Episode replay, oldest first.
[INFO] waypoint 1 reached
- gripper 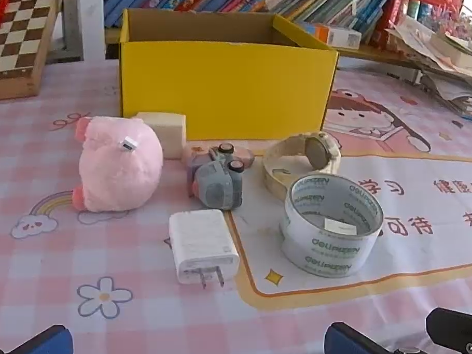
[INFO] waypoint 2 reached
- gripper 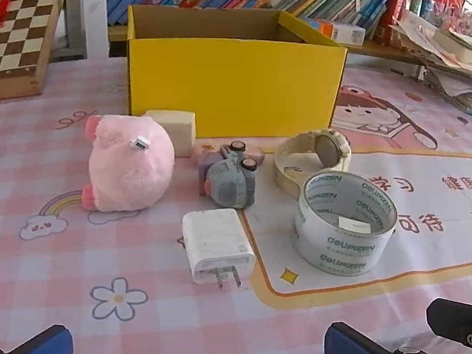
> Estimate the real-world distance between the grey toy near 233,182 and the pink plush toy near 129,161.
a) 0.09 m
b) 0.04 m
a)
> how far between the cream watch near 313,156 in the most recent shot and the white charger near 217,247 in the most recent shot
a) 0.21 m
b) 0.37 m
a)
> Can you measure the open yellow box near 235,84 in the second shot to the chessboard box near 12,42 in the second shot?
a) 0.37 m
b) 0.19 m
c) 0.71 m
a)
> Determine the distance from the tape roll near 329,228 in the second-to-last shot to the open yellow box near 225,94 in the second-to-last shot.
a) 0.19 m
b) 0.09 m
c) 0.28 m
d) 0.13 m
a)
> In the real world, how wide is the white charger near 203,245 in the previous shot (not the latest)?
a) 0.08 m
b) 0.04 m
b)
